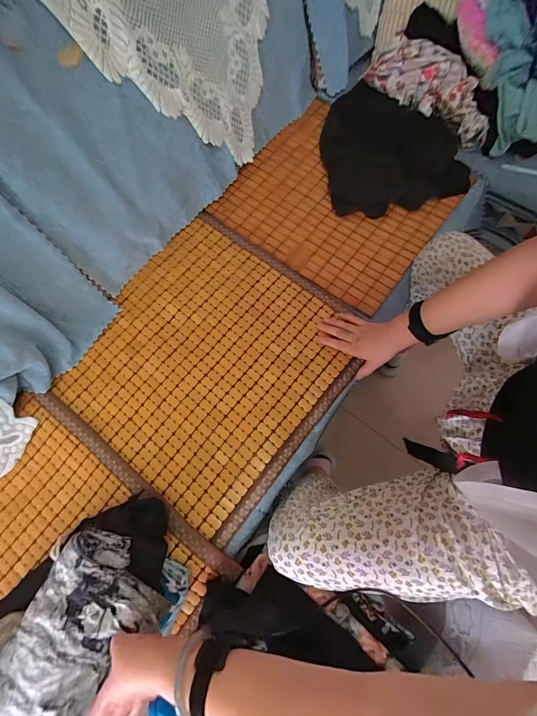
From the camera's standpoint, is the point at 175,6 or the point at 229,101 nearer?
the point at 175,6

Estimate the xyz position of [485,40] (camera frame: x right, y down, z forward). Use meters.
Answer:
(0.615, -0.901, 0.882)

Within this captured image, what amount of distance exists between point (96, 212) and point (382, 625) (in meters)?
0.903

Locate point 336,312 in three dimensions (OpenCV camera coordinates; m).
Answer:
(0.148, -0.099, 0.679)

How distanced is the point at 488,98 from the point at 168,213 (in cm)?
92.5

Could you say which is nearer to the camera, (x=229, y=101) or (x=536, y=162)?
(x=229, y=101)

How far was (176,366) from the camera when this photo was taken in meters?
0.651

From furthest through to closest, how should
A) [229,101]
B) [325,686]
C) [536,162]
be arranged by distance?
[536,162], [229,101], [325,686]

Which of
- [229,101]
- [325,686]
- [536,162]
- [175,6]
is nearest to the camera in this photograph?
[325,686]

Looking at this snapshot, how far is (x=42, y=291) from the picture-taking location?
576 mm

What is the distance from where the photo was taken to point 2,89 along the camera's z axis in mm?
439

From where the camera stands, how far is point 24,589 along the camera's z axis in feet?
1.506

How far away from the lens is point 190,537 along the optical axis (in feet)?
1.754

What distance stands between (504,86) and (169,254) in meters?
0.996

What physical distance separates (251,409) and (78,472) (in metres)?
0.345

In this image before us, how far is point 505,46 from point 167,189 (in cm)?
100.4

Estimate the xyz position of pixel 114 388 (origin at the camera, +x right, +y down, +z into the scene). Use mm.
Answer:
(-316, 62, 639)

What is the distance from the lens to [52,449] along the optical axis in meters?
0.603

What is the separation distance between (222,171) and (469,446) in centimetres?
77.0

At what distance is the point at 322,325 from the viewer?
0.669m

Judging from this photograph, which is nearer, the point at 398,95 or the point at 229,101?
the point at 229,101

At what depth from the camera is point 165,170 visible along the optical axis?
2.125 ft

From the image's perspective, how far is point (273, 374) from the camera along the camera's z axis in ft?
2.086
